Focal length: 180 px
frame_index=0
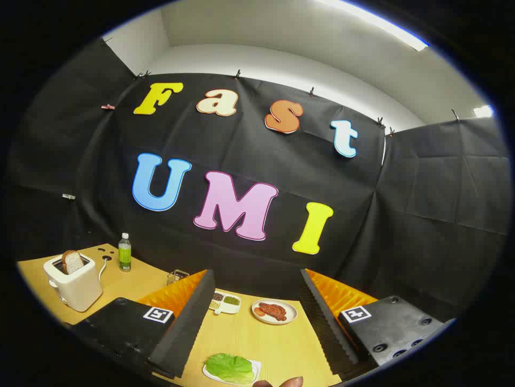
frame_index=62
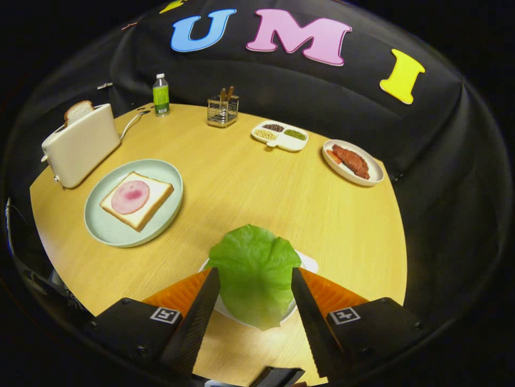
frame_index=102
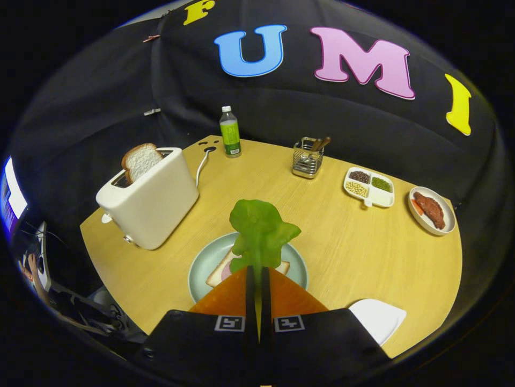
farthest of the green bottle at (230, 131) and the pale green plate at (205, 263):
The green bottle.
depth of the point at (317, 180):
491 mm.
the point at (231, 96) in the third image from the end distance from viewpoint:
909 mm.
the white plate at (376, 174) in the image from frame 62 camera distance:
416 mm.
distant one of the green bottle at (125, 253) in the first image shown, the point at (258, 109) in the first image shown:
The point at (258, 109) in the first image shown.
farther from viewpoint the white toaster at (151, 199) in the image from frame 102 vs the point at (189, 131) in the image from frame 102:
The point at (189, 131) in the image from frame 102.
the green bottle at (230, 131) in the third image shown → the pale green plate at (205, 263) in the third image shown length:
478 mm.
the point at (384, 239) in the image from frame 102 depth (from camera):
301 mm.
